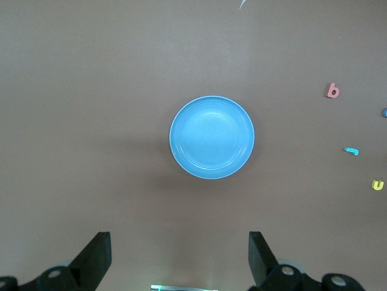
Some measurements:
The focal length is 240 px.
Q: My fingers need to get to the blue plate located at x=212, y=137. Left or right, up or down, forward or back, by how much each?
(A) left 5cm, down 5cm and forward 41cm
(B) left 5cm, up 5cm and forward 41cm
(C) right 5cm, down 5cm and forward 41cm
(D) right 5cm, up 5cm and forward 41cm
A: (D) right 5cm, up 5cm and forward 41cm
